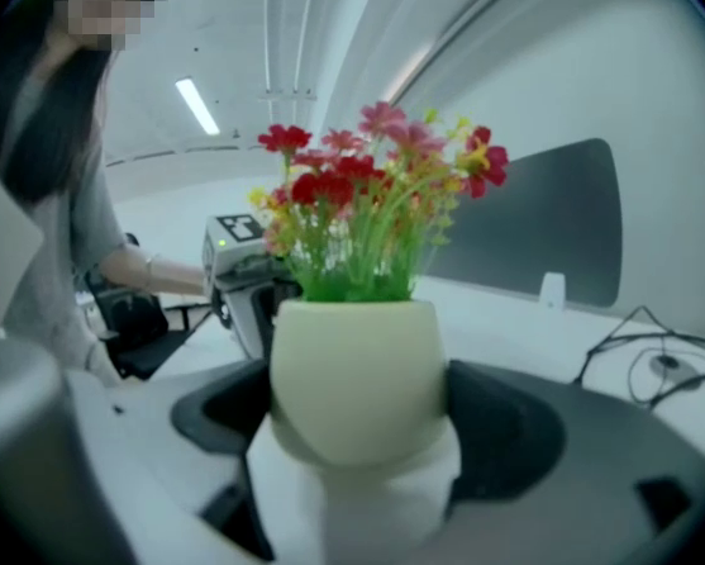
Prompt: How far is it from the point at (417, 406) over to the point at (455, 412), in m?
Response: 0.029

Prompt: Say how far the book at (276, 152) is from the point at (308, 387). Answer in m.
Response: Not found

